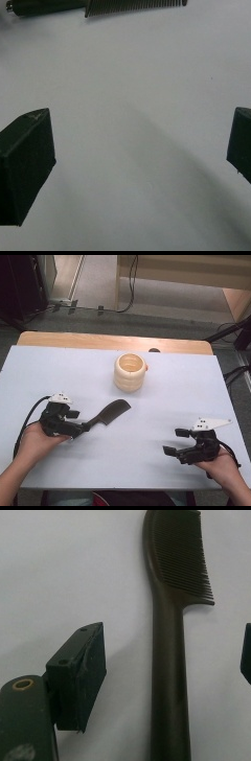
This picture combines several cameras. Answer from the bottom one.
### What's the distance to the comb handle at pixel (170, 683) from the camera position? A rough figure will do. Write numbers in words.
one hundred twenty-one millimetres

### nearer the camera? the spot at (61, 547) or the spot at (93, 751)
the spot at (93, 751)

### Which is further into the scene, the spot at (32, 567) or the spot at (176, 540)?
the spot at (176, 540)

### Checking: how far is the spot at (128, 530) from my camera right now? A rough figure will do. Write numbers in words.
one hundred seventy-seven millimetres

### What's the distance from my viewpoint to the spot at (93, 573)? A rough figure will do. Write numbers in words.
one hundred fifty-four millimetres

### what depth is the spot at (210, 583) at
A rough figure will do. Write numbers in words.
one hundred seventy-one millimetres

